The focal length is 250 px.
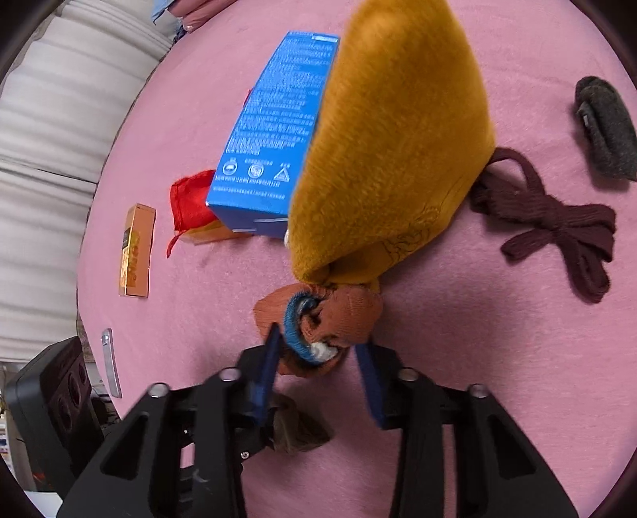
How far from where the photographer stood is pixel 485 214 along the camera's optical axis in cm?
10.8

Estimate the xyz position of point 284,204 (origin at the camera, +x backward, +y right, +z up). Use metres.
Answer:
(-0.105, -0.014, 0.028)

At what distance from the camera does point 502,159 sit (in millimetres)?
88

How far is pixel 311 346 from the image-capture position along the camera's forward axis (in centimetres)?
10.9

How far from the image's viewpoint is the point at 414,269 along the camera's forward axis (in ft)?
0.411

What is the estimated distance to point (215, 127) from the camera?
24.5 centimetres

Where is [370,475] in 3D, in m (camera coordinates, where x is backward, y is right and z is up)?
(-0.114, 0.035, -0.135)

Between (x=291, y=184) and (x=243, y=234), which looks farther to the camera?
(x=243, y=234)

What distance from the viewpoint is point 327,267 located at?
0.104 meters

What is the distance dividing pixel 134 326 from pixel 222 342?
0.737 feet

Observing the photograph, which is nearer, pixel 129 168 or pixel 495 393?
pixel 495 393

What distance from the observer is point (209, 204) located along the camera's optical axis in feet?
0.345

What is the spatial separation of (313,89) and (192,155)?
0.212 meters

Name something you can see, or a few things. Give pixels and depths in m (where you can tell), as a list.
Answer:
- orange box (137, 252): 0.256 m
- grey sock (605, 126)
- maroon tied cloth (557, 231)
- brown sock (294, 430): 0.120 m
- mustard pouch (389, 151): 0.046 m
- blue box (279, 131): 0.110 m

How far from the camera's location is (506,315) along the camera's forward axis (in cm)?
9.7

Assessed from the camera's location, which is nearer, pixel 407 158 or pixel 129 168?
pixel 407 158

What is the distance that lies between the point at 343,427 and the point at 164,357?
22.1 centimetres

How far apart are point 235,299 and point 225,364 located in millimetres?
56
